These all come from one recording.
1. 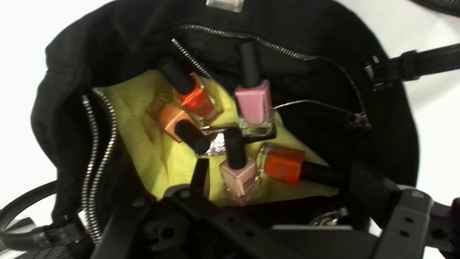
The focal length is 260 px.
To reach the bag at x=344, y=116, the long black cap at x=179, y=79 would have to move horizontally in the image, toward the right.
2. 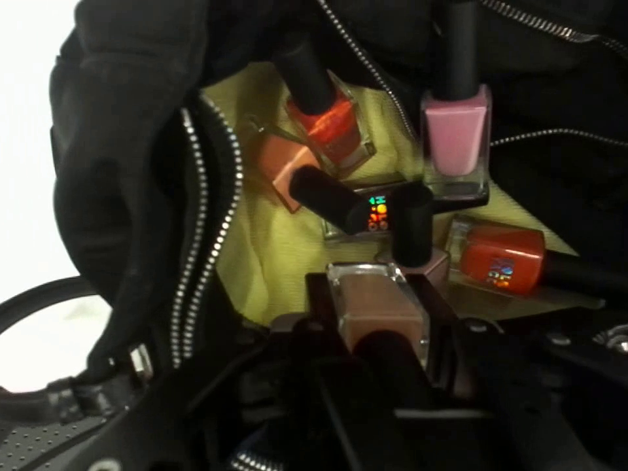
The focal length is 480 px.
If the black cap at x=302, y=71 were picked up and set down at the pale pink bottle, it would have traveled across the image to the right.
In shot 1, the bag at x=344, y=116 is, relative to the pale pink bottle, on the right.
